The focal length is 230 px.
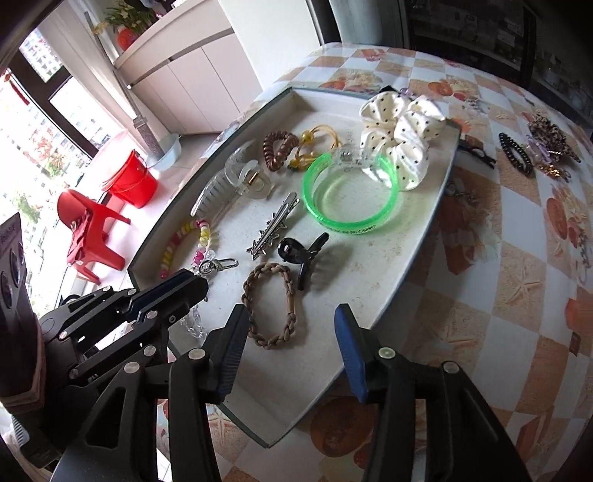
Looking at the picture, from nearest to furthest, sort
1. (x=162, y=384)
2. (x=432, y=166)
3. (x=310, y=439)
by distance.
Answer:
(x=162, y=384) → (x=310, y=439) → (x=432, y=166)

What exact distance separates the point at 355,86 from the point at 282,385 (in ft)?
1.209

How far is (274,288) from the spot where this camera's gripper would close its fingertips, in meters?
0.044

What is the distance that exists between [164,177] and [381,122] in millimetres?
1542

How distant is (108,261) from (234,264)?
1315 mm

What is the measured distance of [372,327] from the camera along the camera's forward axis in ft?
0.368

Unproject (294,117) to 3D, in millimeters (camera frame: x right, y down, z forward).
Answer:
(5, -167, 246)

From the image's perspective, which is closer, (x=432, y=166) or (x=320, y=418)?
(x=320, y=418)

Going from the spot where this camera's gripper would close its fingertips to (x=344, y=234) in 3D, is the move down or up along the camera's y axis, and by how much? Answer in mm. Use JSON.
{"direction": "up", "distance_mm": 50}

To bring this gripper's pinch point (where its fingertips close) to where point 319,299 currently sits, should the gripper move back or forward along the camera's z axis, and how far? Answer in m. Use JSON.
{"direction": "forward", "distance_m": 0.027}

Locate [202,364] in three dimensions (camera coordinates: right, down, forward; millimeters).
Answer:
(-32, 41, 72)

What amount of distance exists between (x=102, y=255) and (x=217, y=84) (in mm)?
1096

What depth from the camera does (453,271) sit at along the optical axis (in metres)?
0.139

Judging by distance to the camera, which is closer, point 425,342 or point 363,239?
point 425,342

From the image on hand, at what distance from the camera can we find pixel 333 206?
0.591 feet

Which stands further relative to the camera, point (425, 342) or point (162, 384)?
point (425, 342)

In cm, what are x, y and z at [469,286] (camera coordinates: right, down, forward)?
(13.3, 2.5, 13.1)

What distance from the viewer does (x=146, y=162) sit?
132.8 centimetres

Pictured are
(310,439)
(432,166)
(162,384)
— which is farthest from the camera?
(432,166)

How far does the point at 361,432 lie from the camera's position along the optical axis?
4.53 inches

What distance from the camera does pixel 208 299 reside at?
18.4 centimetres

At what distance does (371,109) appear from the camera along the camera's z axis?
0.164m

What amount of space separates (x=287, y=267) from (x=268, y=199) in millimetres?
72

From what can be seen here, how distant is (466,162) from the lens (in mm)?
167

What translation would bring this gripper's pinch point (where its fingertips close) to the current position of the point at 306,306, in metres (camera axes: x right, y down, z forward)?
(0.010, 0.001, 0.028)

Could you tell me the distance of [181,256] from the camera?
0.700 ft

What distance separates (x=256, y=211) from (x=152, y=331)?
0.136m
